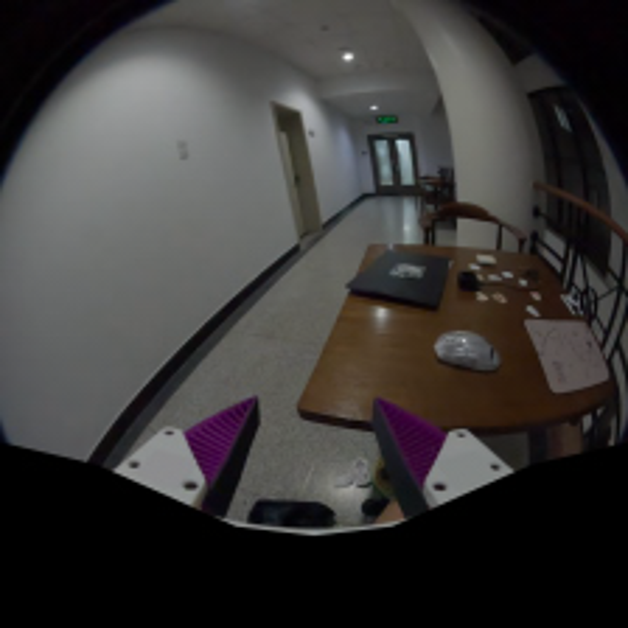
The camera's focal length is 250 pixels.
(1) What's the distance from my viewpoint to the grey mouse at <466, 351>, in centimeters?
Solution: about 33.6 centimeters
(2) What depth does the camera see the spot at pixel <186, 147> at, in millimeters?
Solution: about 1332 millimeters
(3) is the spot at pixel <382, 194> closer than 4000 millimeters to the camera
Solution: no
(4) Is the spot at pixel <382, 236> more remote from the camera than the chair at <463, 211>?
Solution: yes
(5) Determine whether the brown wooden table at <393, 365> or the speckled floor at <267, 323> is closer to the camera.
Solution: the brown wooden table
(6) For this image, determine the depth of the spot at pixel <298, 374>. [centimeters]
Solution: about 144.1 centimeters
